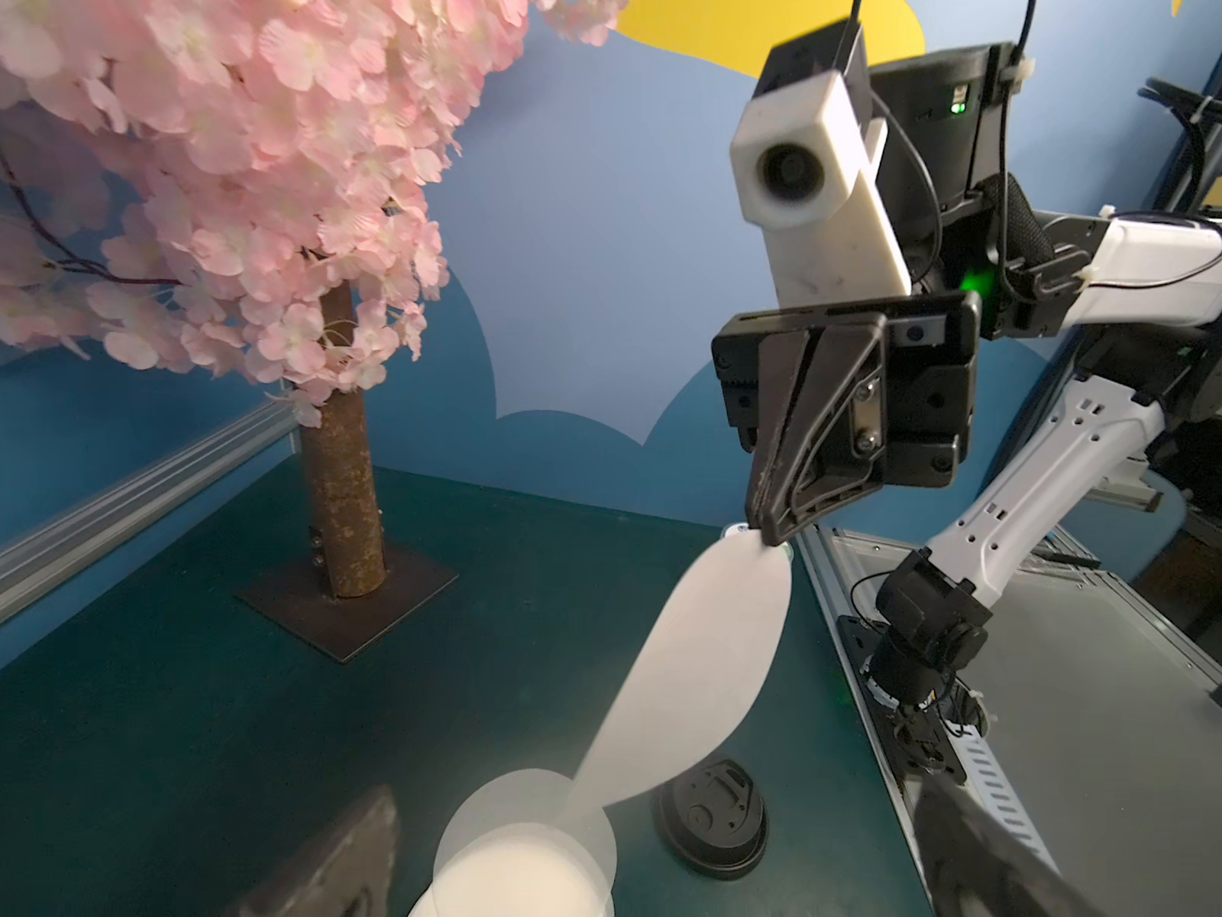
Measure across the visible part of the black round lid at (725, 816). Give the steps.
Actual span ≈ 7.6 cm
Edge pixels: (670, 847), (761, 798)
Span in pixels = √((761 - 670)² + (847 - 798)²) = 103 px
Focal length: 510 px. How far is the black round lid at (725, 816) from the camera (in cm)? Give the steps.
Distance from the camera = focal length × actual span / span in pixels = 510 × 7.6 / 103 = 37.6 cm
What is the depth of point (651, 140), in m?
0.562
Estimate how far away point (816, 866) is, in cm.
37.6
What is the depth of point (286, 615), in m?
0.455
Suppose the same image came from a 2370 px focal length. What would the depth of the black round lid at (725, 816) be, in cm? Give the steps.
Distance from the camera = focal length × actual span / span in pixels = 2370 × 7.6 / 103 = 174.9 cm
